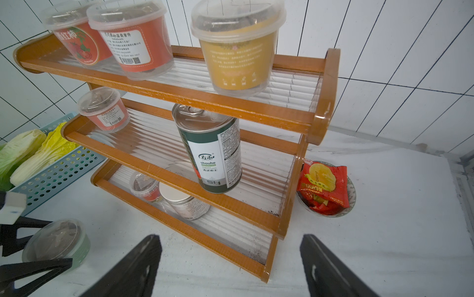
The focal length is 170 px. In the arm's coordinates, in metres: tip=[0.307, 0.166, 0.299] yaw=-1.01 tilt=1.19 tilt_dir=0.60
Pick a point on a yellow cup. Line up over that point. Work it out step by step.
Yellow cup: pixel (238, 48)
Going straight down, the gripper lands at: (244, 287)
Error right in the image ~ 0.010 m (as if seen from straight overhead; perspective puts the point's pixel left of the landing spot)
Error up in the image ~ 0.115 m
Image right, in the arm's axes = (cos(yaw), sin(yaw)) = (cos(-1.01), sin(-1.01)) = (0.532, -0.847)
Image up, in the arm's axes = (-sin(yaw), cos(yaw)) = (0.847, 0.532)
Move = error right * image right + error up * image up = 0.010 * (0.532, -0.847) + 0.115 * (0.847, 0.532) = (0.103, 0.053) m
Goal = tip + move = (0.307, 0.166) + (0.103, 0.053) = (0.410, 0.219) m
Distance to move = sqrt(0.103**2 + 0.053**2) = 0.116 m
Lined up before the move (within 0.02 m)? 0.116 >= 0.02, so no
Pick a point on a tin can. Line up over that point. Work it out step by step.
Tin can: pixel (210, 151)
Going straight down, the gripper lands at: (244, 287)
Error right in the image ~ -0.027 m
Error up in the image ~ 0.096 m
Image right, in the arm's axes = (cos(yaw), sin(yaw)) = (cos(-1.01), sin(-1.01)) = (0.532, -0.847)
Image up, in the arm's axes = (-sin(yaw), cos(yaw)) = (0.847, 0.532)
Move = error right * image right + error up * image up = -0.027 * (0.532, -0.847) + 0.096 * (0.847, 0.532) = (0.067, 0.074) m
Goal = tip + move = (0.307, 0.166) + (0.067, 0.074) = (0.374, 0.240) m
Distance to move = sqrt(0.067**2 + 0.074**2) = 0.100 m
Lined up before the move (within 0.02 m)? 0.100 >= 0.02, so no
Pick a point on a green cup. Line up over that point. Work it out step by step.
Green cup: pixel (58, 243)
Going straight down, the gripper lands at: (244, 287)
Error right in the image ~ -0.311 m
Error up in the image ~ 0.046 m
Image right, in the arm's axes = (cos(yaw), sin(yaw)) = (cos(-1.01), sin(-1.01)) = (0.532, -0.847)
Image up, in the arm's axes = (-sin(yaw), cos(yaw)) = (0.847, 0.532)
Move = error right * image right + error up * image up = -0.311 * (0.532, -0.847) + 0.046 * (0.847, 0.532) = (-0.126, 0.288) m
Goal = tip + move = (0.307, 0.166) + (-0.126, 0.288) = (0.181, 0.454) m
Distance to move = sqrt((-0.126)**2 + 0.288**2) = 0.314 m
Lined up before the move (within 0.02 m)? 0.314 >= 0.02, so no
